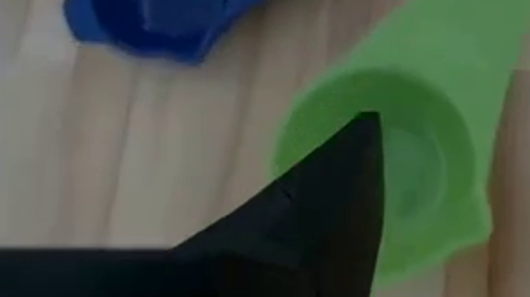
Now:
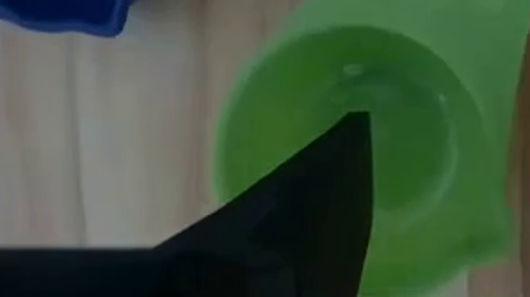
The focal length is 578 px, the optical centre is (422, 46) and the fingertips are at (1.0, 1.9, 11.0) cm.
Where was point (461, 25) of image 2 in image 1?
[467, 70]
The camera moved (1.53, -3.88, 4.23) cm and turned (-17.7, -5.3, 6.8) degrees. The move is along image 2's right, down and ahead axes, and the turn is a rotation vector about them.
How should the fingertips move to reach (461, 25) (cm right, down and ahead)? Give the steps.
Match in image 1: (467, 70)
Lens distortion: small
Corrected for the turn = (467, 70) rotated by (17.7, 5.3, -6.8) degrees = (516, -122)
Parallax in y = -122 - 25 = -147 px
Pixels from centre = -122 - 46 = -168 px
Depth = (focal length * move down - pixels from centre * move ahead) / parallax = (578 * (-3.88) - (-168) * 4.23) / (-147) = (-2242.64 - (-710.64)) / (-147) = -1532 / (-147) = 10.4 cm
Right of the camera = (x - centre x) * depth / focal length = (461 - 422) * 10.4 / 578 = 0.7 cm
Down from the camera = (y - centre y) * depth / focal length = (25 - 46) * 10.4 / 578 = -0.4 cm
Offset = (right, down, depth) - fingertips = (0.7, -0.4, 10.4) - (1.0, 1.9, 11.0) = (-0.3, -2.3, -0.6) cm
If I closed now, would that point be between the fingertips? no
